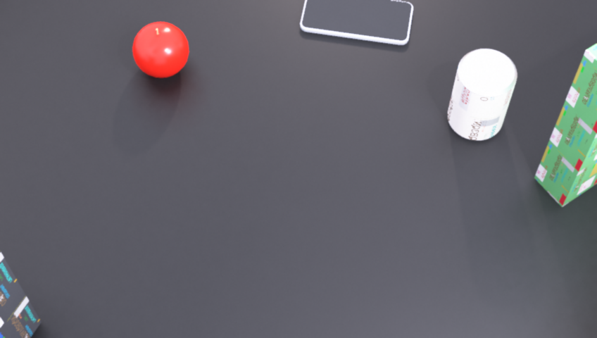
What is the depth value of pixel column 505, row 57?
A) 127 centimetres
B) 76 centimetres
A) 127 centimetres
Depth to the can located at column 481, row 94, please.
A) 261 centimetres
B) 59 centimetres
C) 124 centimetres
C) 124 centimetres
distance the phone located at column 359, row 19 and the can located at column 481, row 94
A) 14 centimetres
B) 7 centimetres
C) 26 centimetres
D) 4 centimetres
C) 26 centimetres
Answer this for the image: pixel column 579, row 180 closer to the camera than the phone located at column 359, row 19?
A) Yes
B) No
A) Yes
